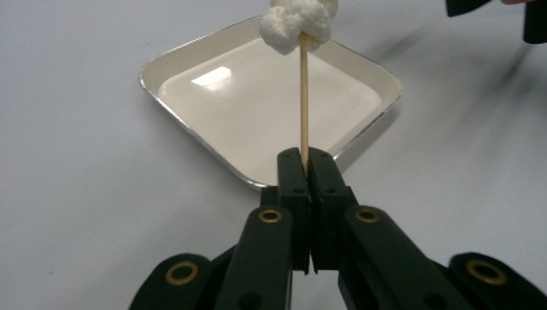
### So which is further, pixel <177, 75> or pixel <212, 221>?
Pixel <177, 75>.

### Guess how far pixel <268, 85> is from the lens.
22.3 cm.

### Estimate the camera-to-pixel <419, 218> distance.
15.9 cm.

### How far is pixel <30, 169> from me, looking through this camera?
16.2 cm.

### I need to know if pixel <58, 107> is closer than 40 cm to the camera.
Yes.

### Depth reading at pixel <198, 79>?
22.2 cm.

